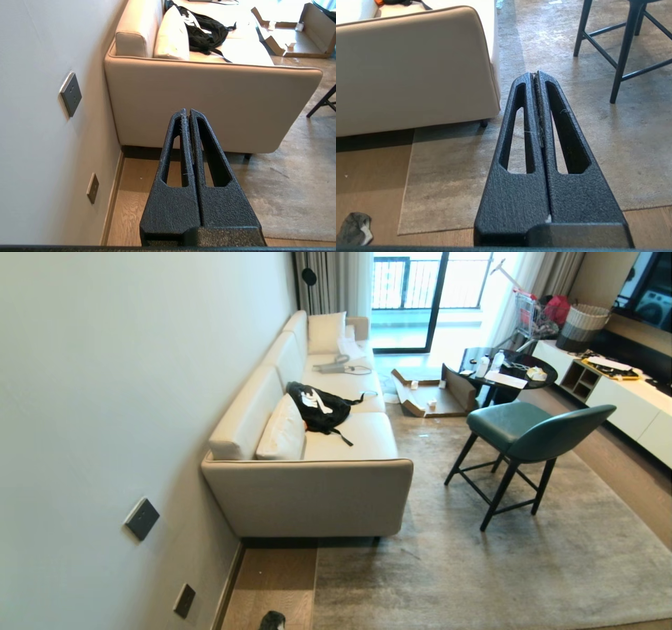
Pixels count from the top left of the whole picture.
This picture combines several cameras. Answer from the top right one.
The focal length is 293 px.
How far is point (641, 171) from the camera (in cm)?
115.8
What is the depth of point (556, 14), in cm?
187.3
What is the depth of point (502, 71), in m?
1.603
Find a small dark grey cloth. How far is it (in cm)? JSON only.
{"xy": [354, 230], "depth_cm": 111.2}
